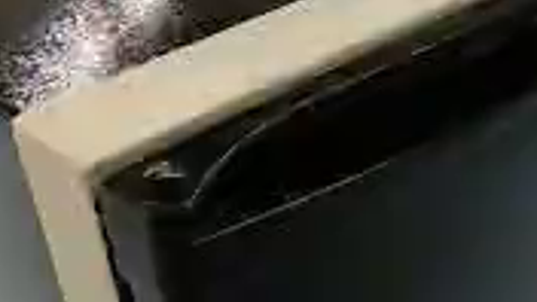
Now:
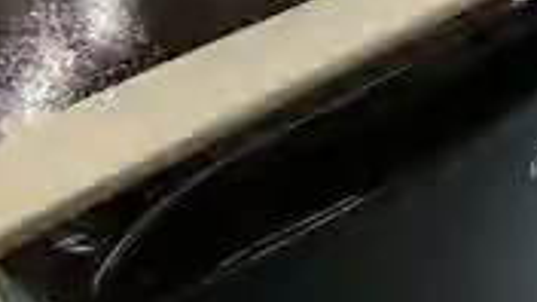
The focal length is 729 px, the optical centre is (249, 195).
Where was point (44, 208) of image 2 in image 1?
[138, 142]
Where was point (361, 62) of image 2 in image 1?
[415, 29]
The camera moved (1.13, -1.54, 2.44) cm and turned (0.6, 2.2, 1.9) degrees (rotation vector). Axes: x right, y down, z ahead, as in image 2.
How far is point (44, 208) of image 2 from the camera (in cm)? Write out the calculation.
Match in image 1: (138, 142)
Lens distortion: small
With the camera's turn undone = (138, 142) rotated by (-0.6, -2.2, -1.9) degrees = (108, 154)
Parallax in x = 108 - 44 = 64 px
Pixels from centre = 108 - 249 = -141 px
Depth = (focal length · move right - pixels from centre · move ahead) / parallax = (729 · 1.13 - (-141) · 2.44) / 64 = (823.77 - (-344.04)) / 64 = 1167.81 / 64 = 18.2 cm
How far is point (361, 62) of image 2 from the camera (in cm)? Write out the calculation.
Match in image 1: (415, 29)
Lens distortion: small
With the camera's turn undone = (415, 29) rotated by (-0.6, -2.2, -1.9) degrees = (380, 33)
Parallax in y = 33 - 62 = -29 px
Pixels from centre = 33 - 195 = -162 px
Depth = (focal length · move down - pixels from centre · move ahead) / parallax = (729 · (-1.54) - (-162) · 2.44) / (-29) = (-1122.66 - (-395.28)) / (-29) = -727.38 / (-29) = 25.1 cm
